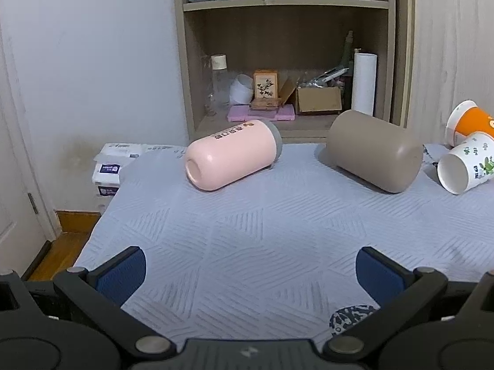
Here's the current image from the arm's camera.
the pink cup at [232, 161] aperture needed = 0.060 m
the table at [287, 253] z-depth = 0.279 m
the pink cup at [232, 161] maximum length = 0.121 m
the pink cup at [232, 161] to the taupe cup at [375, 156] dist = 0.158 m
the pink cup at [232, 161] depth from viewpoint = 0.363 m
